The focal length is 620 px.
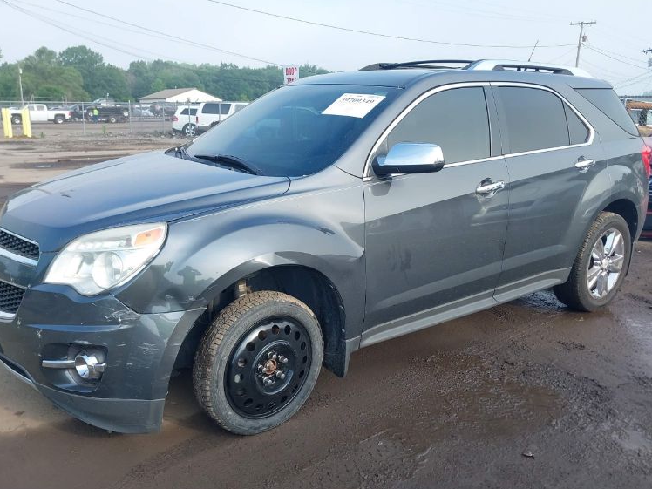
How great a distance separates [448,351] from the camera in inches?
172

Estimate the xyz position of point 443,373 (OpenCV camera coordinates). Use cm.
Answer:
(76, 84, 401)

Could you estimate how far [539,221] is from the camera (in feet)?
14.1

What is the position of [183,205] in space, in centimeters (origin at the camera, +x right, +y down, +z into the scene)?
(-69, -19, 295)

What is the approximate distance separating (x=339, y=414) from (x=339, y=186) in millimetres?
1271

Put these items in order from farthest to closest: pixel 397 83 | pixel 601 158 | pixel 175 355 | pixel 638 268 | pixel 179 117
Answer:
pixel 179 117
pixel 638 268
pixel 601 158
pixel 397 83
pixel 175 355

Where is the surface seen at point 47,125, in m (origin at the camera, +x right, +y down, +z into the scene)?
(-20.48, -8.78, 44.91)

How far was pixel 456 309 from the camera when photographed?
158 inches

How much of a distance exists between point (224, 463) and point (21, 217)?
160cm

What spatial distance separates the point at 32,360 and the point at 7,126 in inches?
1177

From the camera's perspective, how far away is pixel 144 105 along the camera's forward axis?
1815 inches

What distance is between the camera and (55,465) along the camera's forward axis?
2877mm

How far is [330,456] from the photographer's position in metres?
3.03

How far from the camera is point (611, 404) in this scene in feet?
12.0

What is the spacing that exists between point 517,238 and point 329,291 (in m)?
1.54

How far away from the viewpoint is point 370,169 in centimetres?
341

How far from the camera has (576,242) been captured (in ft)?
15.4

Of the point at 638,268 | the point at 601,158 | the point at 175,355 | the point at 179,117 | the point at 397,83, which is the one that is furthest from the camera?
the point at 179,117

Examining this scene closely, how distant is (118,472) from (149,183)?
148 cm

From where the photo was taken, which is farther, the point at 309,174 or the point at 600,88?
the point at 600,88

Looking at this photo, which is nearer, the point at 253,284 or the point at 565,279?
the point at 253,284

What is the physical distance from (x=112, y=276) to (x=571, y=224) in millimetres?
3321

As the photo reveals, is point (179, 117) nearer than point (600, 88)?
No
